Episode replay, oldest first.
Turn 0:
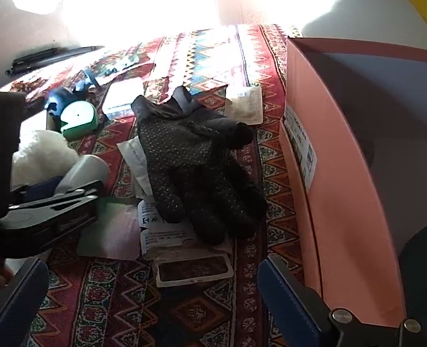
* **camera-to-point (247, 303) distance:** 21.9 cm
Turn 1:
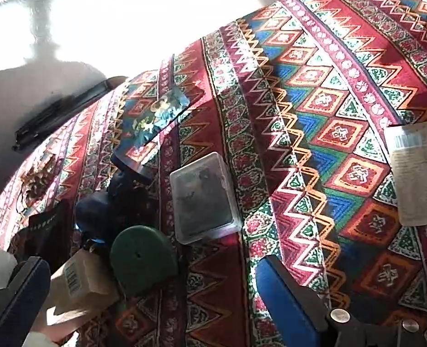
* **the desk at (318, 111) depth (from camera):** 22.5 cm
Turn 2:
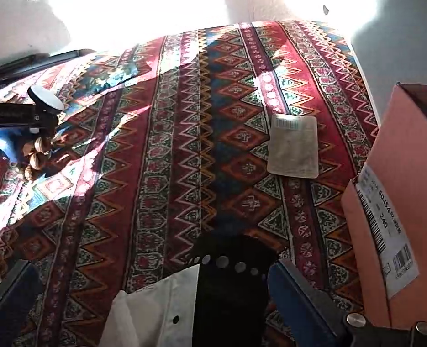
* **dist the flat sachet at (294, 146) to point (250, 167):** 4.9 cm
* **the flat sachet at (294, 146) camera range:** 28.2 cm
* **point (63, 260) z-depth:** 23.5 cm
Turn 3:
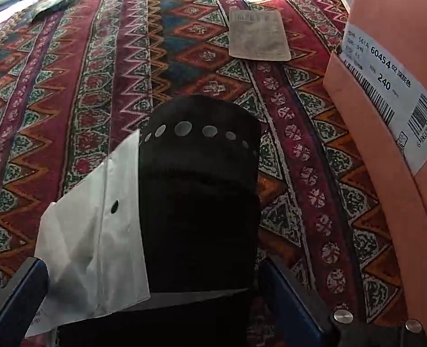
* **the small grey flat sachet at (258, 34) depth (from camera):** 21.8 cm
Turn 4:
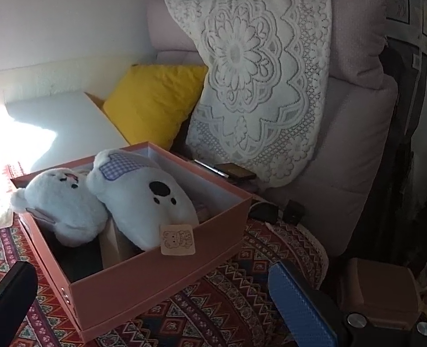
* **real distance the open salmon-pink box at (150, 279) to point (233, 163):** 49.5 cm
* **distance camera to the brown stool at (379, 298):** 74.5 cm
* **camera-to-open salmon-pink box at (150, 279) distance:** 42.5 cm
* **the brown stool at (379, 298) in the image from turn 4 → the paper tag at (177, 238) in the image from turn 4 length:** 68.0 cm
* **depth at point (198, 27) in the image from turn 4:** 80.8 cm
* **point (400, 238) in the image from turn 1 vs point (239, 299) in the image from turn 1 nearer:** point (400, 238) in the image from turn 1
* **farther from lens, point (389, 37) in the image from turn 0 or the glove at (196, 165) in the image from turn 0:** point (389, 37) in the image from turn 0
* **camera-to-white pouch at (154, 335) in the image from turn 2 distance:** 18.5 cm
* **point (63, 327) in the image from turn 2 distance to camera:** 19.5 cm
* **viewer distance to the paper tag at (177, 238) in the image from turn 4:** 43.1 cm
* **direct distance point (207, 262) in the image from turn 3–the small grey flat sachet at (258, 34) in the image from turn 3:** 19.2 cm
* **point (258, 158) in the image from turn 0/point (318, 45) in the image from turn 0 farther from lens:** point (258, 158) in the image from turn 0
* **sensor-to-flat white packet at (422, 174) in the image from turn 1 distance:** 16.3 cm
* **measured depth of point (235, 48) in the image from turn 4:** 75.0 cm
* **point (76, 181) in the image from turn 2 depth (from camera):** 29.5 cm
